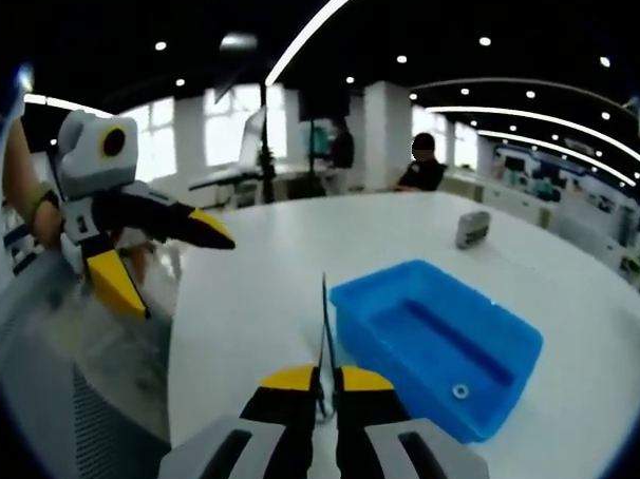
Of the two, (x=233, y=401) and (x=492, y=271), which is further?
(x=492, y=271)

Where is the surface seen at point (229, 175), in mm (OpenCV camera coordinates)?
(-326, -235, 743)

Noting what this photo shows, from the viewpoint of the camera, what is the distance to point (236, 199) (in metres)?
2.214

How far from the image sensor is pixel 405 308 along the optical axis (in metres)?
0.233

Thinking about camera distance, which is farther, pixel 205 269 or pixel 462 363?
pixel 205 269

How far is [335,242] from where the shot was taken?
0.426 m

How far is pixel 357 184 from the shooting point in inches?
173.25

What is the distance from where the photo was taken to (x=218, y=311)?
0.779 ft

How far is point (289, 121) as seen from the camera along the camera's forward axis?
12.488 ft

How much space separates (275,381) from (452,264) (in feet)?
1.170

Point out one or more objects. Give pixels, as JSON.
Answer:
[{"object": "tweezers", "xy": [326, 324]}]

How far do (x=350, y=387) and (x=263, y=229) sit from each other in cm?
45.7

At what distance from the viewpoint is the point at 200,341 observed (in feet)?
0.626

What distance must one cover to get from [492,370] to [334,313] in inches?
7.17

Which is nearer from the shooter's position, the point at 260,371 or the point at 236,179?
the point at 260,371

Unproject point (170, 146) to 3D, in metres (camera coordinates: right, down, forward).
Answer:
(-2.692, -1.737, 3.129)

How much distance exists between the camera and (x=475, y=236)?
1.279 feet

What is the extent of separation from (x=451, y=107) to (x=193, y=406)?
18.693 feet
